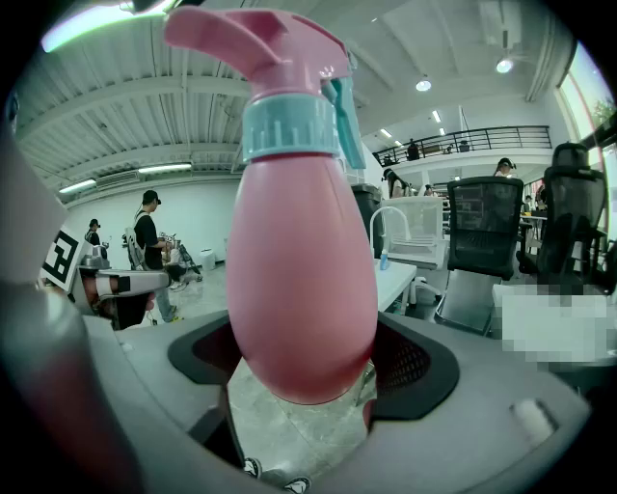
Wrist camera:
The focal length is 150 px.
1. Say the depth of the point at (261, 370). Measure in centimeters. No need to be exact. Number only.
7
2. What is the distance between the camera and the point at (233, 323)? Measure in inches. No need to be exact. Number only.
3
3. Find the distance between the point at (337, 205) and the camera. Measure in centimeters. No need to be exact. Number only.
6
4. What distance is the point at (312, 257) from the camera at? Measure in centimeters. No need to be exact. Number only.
6
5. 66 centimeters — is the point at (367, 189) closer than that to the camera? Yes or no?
no
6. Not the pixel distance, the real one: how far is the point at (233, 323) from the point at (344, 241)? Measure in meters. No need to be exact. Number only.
0.08
